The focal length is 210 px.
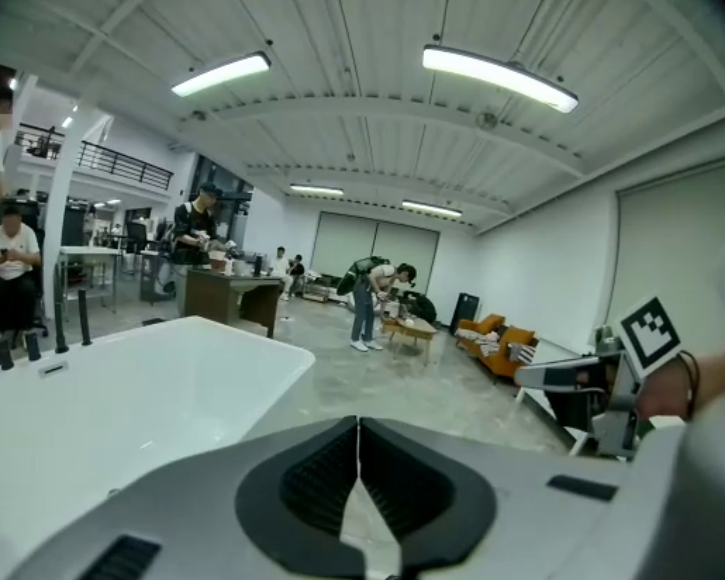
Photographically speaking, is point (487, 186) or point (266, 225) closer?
point (487, 186)

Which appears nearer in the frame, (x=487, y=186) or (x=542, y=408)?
(x=542, y=408)

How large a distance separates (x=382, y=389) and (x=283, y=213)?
4.657 meters

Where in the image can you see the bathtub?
[118,406]

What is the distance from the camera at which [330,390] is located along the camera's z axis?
1589mm

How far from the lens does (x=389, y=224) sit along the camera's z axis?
481.0 centimetres

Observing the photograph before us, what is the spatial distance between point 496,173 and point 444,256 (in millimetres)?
2216

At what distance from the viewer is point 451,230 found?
4.750 metres

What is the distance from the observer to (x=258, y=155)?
3.704m

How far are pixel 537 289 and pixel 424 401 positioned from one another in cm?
265.0

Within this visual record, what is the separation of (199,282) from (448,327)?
192.78 inches

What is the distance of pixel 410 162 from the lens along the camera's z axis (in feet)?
10.866

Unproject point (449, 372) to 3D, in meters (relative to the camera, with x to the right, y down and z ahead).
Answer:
(1.134, 1.043, 2.505)

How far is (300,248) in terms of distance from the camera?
4.908 meters

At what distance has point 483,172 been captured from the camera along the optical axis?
2.964m

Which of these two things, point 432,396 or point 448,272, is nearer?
point 432,396

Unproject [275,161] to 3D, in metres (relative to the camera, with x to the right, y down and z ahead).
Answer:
(-1.790, -2.743, 3.972)

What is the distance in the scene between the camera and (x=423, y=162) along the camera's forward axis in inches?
126.54
